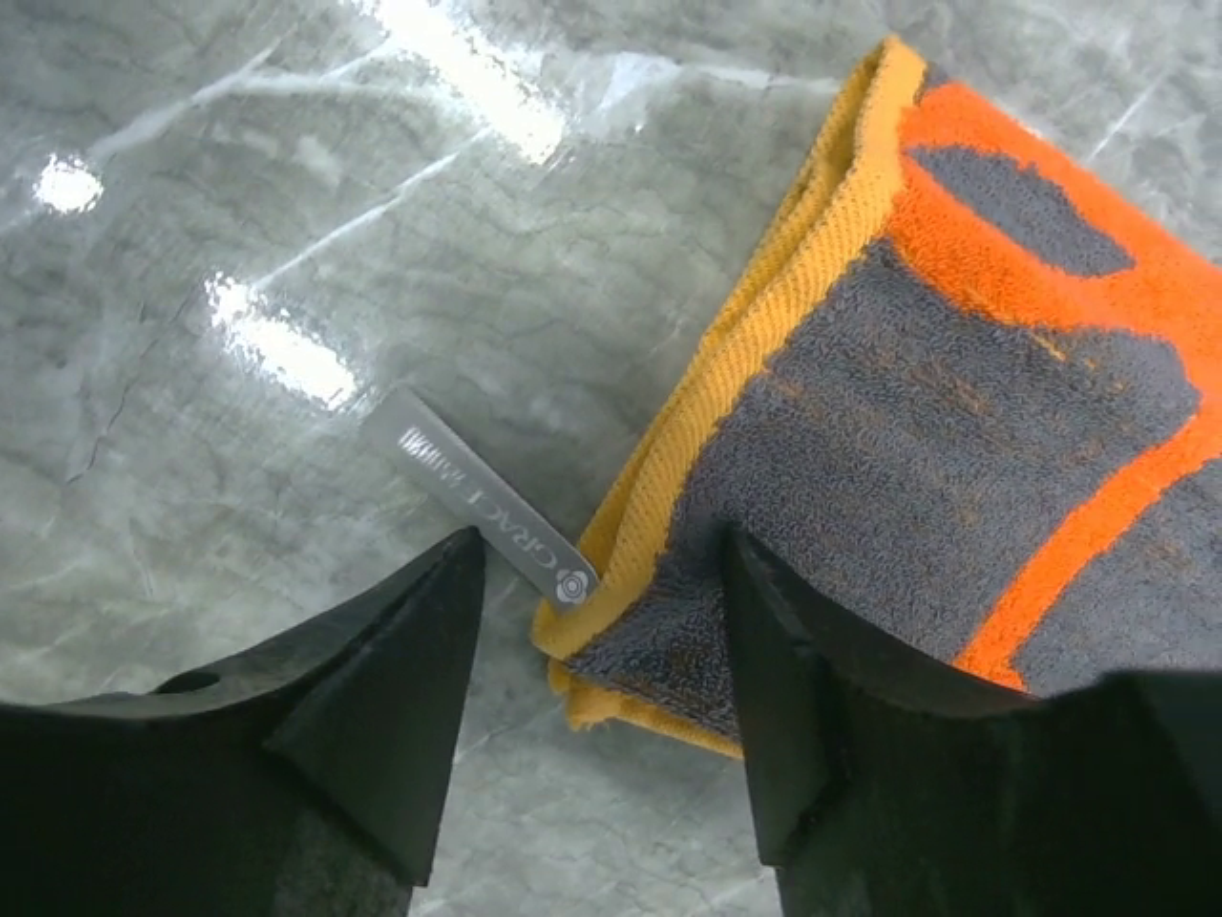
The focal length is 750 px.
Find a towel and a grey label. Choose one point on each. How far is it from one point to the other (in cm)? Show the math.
Towel: pixel (948, 392), depth ≈ 13.3 cm
Grey label: pixel (401, 425), depth ≈ 14.4 cm
Gap across the image ≈ 10.0 cm
Depth gap = 14.4 − 13.3 = 1.1 cm
Straight-line distance = √(gap across the image² + depth gap²) = √(10.0² + 1.1²) = 10.1 cm
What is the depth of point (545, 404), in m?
0.15
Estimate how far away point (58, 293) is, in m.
0.13
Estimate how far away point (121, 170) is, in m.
0.13
